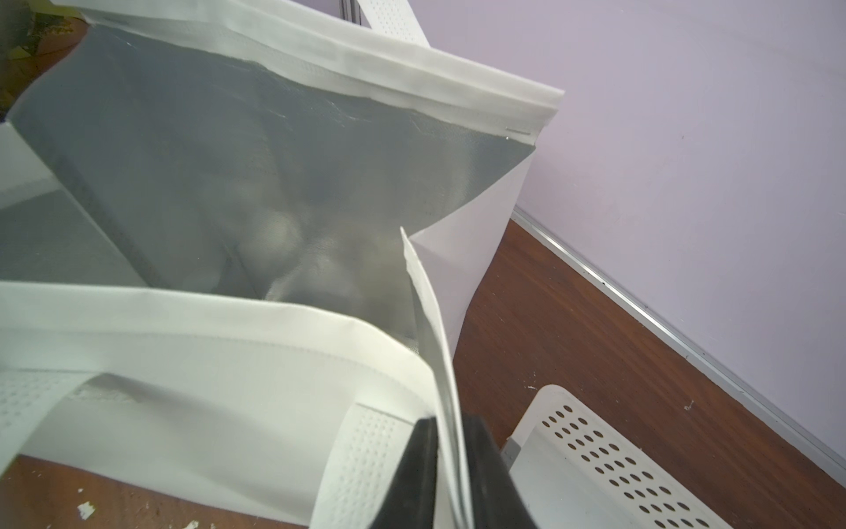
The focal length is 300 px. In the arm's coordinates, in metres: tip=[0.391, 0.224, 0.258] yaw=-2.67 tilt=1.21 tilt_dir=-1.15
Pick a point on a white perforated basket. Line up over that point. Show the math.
White perforated basket: pixel (586, 478)
Going straight down, the gripper lands at: (447, 437)
Error right in the picture ≈ 0.183 m
Error up in the picture ≈ 0.031 m, after correcting for the viewing angle (in raw pixels, the point is below the landing spot)
Picture right, in the arm's axes = (cos(yaw), sin(yaw)) = (cos(-2.67), sin(-2.67)) = (-0.891, -0.454)
Picture up, in the arm's axes = (-sin(yaw), cos(yaw)) = (0.454, -0.891)
Move = error right × picture right + error up × picture up = 0.183 × (-0.891, -0.454) + 0.031 × (0.454, -0.891) = (-0.149, -0.111) m
Goal = tip + move = (0.391, 0.224) + (-0.149, -0.111) = (0.242, 0.113) m
Length of the move = √((-0.149)² + (-0.111)²) = 0.186 m
Already lined up (within 0.02 m)? 0.186 ≥ 0.02, so no
